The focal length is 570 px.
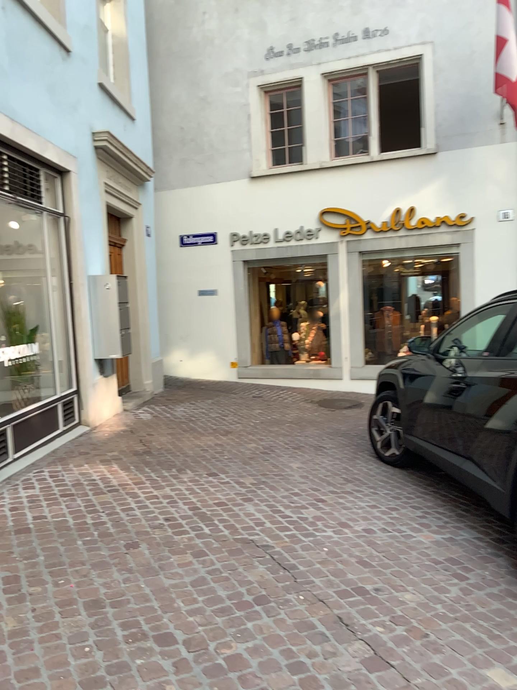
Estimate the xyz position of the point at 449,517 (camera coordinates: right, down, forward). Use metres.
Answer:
(1.33, 1.22, 4.00)

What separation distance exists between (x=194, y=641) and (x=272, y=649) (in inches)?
12.5

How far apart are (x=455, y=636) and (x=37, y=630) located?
177 cm

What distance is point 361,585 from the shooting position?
289 cm

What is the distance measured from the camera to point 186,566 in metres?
2.98

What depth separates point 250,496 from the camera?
4164 millimetres

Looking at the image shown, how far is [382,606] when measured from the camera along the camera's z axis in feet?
8.82

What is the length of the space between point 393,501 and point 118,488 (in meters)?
2.03

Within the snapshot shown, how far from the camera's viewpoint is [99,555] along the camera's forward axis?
3059 mm

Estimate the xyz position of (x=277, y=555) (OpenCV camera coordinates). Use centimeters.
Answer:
(10, 118, 318)

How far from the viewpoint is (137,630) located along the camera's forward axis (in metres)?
2.38

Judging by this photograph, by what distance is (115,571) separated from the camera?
2.88m

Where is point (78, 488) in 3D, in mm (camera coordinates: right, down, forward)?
(-1314, 1048, 4137)

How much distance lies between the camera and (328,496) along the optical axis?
4273 mm

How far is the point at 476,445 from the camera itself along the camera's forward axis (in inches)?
148
